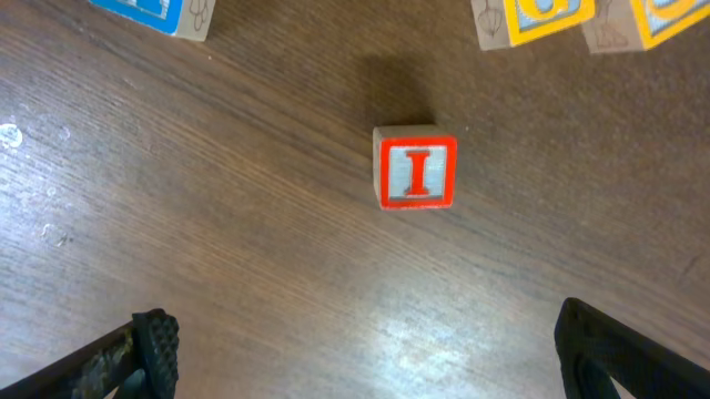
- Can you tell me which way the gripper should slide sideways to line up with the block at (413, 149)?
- Right
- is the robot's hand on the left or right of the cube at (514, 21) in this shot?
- Left
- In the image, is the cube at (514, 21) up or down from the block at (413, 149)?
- Up
